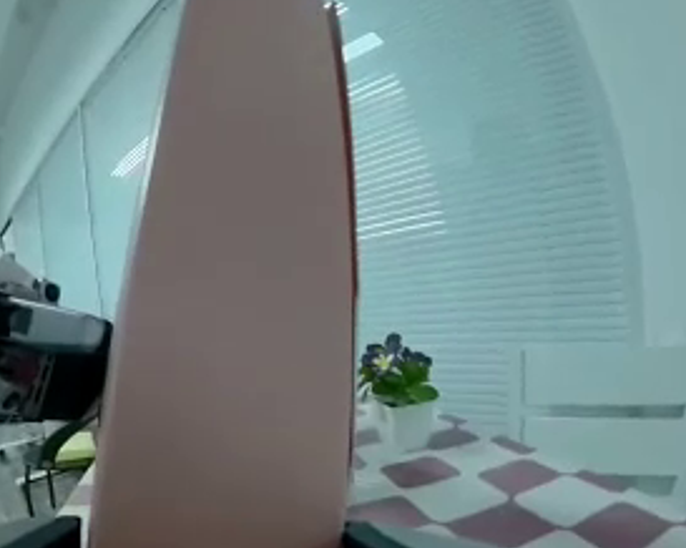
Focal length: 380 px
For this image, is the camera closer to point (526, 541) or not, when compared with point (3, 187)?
yes
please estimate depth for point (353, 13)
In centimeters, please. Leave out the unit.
101.3
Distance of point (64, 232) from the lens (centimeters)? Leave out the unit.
224.8
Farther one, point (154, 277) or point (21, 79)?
point (21, 79)
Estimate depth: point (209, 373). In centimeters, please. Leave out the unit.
7.2
